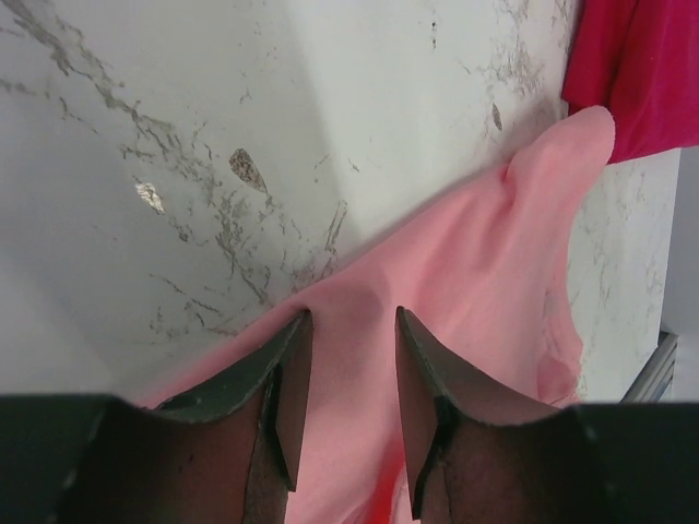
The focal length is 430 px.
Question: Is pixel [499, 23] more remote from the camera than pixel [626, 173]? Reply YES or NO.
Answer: NO

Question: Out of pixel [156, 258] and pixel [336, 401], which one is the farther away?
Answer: Pixel [336, 401]

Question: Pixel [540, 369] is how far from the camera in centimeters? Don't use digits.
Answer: Twenty-seven centimetres

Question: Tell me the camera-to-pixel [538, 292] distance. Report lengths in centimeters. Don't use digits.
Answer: Twenty-five centimetres

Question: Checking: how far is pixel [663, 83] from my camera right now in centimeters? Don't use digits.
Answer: Twenty-four centimetres

